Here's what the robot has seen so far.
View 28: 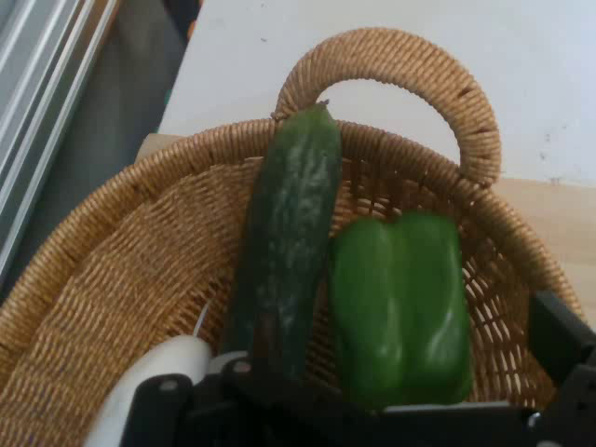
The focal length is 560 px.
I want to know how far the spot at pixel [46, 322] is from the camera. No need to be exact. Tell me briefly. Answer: The spot at pixel [46, 322] sits about 11 inches away.
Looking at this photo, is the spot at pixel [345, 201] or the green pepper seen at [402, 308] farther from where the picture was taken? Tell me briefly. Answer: The more distant is the spot at pixel [345, 201].
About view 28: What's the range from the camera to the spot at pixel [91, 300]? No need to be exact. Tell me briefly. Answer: The camera is 12 inches from the spot at pixel [91, 300].
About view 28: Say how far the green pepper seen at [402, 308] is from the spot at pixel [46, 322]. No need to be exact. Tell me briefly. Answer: Around 7 inches.
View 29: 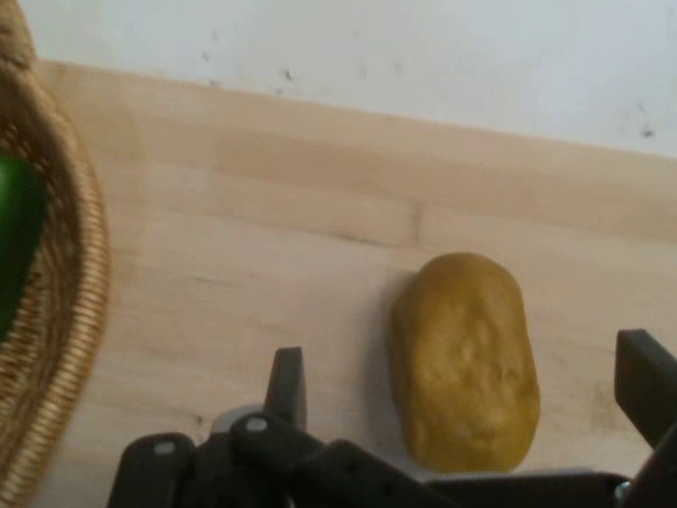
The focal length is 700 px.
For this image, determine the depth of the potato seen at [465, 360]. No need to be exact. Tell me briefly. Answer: Approximately 11 inches.
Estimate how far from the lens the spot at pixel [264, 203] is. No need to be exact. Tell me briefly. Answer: 14 inches from the camera.
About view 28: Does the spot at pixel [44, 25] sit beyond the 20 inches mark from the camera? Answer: no
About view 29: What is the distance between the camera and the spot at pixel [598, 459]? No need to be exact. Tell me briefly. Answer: I'd say 13 inches.
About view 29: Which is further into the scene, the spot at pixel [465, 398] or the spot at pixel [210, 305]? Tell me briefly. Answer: My answer is the spot at pixel [210, 305].
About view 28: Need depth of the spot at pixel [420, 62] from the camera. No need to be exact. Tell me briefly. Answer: The camera is 9 inches from the spot at pixel [420, 62].
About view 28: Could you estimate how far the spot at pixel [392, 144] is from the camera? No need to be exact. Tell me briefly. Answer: I'd say 11 inches.
